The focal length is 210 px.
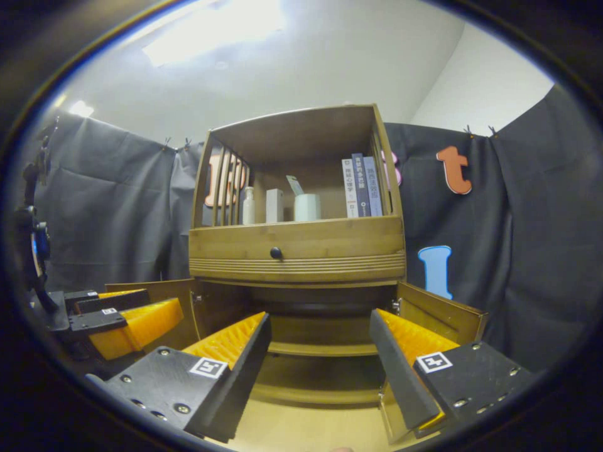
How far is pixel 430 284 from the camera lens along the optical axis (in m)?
0.36

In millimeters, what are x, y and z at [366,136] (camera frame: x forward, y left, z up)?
(358, -129, 207)

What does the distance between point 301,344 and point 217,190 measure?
336mm

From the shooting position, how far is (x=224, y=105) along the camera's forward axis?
961 millimetres

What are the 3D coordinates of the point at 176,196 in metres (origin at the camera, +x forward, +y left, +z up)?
(0.483, 0.352, 0.096)

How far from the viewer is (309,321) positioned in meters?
0.35

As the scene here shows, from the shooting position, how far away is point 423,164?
1.397 feet

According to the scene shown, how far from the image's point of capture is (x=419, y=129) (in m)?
0.46

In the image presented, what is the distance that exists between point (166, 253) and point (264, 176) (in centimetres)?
33.4

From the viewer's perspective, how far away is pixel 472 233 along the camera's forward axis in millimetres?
353

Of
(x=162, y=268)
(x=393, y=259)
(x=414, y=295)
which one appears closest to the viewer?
(x=414, y=295)

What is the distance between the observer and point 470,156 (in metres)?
0.39

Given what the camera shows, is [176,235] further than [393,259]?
Yes

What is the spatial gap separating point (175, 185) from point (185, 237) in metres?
0.18

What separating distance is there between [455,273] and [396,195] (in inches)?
12.26

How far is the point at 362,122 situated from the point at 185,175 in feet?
1.64

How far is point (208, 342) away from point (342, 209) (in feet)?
1.23

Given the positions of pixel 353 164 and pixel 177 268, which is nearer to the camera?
pixel 353 164

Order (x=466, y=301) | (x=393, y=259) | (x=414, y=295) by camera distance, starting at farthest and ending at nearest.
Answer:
1. (x=466, y=301)
2. (x=393, y=259)
3. (x=414, y=295)

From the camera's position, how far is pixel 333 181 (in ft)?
1.42

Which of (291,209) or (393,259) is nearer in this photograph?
(393,259)

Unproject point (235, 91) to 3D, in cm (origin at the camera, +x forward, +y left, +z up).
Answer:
(99.4, 44.7, 99.2)

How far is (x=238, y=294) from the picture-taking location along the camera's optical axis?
371mm
